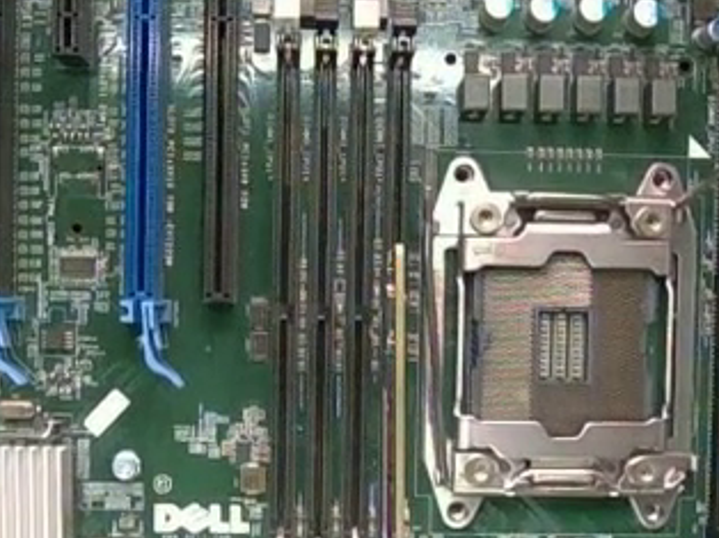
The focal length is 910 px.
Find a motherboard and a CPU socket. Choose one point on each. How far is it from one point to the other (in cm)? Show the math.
Motherboard: at (328, 275), depth ≈ 24.9 cm
CPU socket: at (562, 326), depth ≈ 25.4 cm
Difference in the image plane ≈ 6.7 cm
Depth difference = 25.4 - 24.9 = 0.5 cm
Distance = sqrt(difference in the image plane^2 + depth difference^2) = sqrt(6.7^2 + 0.5^2) = 6.7 cm
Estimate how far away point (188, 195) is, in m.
0.25
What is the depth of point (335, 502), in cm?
25.1
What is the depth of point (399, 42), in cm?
24.1
